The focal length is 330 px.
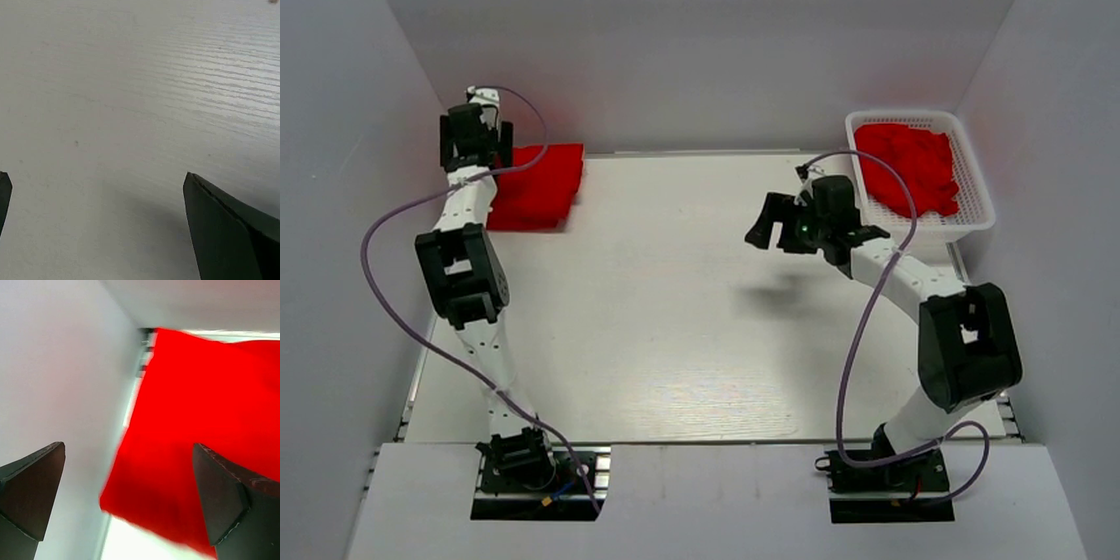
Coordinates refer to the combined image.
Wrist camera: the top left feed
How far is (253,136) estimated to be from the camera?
0.764ft

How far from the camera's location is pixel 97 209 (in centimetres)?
28.3

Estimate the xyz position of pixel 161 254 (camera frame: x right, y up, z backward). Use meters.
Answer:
(0.017, -0.091, -0.260)

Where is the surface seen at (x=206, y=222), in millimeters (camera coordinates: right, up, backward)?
(24, -30, -121)

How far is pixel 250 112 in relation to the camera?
23.4cm

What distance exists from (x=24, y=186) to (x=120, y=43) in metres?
0.17

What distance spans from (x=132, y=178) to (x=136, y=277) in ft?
0.27

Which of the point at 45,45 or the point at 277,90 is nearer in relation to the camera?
the point at 277,90

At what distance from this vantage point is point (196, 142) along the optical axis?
0.814ft

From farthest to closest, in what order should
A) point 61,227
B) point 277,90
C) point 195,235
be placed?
point 61,227
point 277,90
point 195,235

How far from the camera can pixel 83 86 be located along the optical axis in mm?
288

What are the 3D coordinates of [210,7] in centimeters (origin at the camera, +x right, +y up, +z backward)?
(5.1, 9.7, -24.4)

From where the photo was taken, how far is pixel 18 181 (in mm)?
320

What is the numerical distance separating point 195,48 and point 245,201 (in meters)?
0.12

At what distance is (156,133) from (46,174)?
4.66 inches

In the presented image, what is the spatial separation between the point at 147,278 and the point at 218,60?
180 mm

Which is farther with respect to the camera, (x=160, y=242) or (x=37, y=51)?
(x=37, y=51)

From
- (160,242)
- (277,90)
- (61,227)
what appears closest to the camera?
(277,90)

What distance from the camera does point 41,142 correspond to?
30.8cm

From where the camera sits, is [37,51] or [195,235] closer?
[195,235]

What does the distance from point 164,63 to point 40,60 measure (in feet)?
0.41

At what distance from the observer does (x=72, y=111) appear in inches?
11.52

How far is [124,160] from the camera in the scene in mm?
272
